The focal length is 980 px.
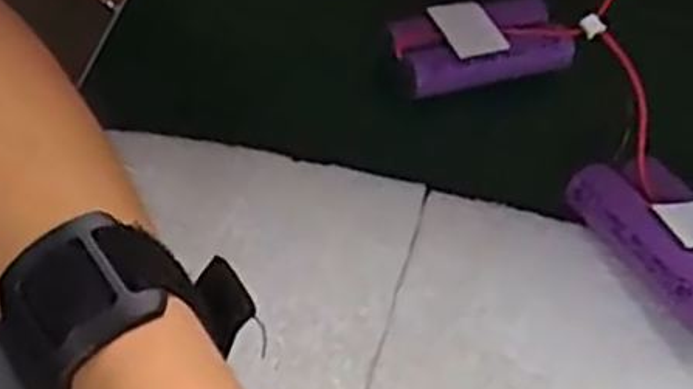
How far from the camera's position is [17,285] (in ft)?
0.733

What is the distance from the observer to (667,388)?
0.292 m

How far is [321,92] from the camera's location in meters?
0.480

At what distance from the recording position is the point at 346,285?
1.003 ft

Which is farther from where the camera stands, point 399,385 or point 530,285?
point 530,285

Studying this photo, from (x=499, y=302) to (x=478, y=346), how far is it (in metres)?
0.018

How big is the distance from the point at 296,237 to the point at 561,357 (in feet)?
0.291

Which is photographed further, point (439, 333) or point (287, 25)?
point (287, 25)

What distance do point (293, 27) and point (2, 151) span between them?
22.5 centimetres

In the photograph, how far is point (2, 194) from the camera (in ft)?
0.814

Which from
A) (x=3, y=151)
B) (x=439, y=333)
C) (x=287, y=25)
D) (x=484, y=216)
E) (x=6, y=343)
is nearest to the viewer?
(x=6, y=343)

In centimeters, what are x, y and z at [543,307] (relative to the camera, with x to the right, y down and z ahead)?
(5.9, 3.5, 30.9)

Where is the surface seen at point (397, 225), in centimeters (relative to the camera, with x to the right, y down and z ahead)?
(1.6, 1.0, 32.5)

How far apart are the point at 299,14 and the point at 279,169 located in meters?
0.141

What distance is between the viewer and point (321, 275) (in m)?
0.308

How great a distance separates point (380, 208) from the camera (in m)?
0.330

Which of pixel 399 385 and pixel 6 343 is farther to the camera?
pixel 399 385

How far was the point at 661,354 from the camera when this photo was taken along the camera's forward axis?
0.300 meters

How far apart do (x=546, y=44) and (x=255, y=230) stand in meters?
0.140

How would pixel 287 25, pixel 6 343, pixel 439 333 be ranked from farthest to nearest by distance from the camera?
pixel 287 25 > pixel 439 333 > pixel 6 343

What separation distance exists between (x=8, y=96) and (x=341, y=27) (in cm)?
21.2

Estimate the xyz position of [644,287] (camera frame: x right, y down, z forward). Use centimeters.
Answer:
(8.9, 2.8, 31.0)

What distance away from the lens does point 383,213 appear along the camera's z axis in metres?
0.328
